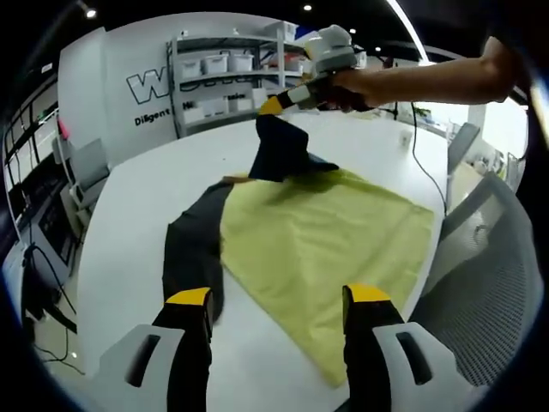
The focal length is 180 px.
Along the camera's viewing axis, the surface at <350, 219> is 11.5 inches out.
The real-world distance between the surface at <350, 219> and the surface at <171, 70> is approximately 108.9 inches.
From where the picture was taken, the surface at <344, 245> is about 9.7 inches away.
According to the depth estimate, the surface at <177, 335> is 2.1 inches from the camera.
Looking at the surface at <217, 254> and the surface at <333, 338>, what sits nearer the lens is the surface at <333, 338>.
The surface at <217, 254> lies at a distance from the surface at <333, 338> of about 7.3 inches.
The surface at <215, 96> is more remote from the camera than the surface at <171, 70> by 26.7 inches.
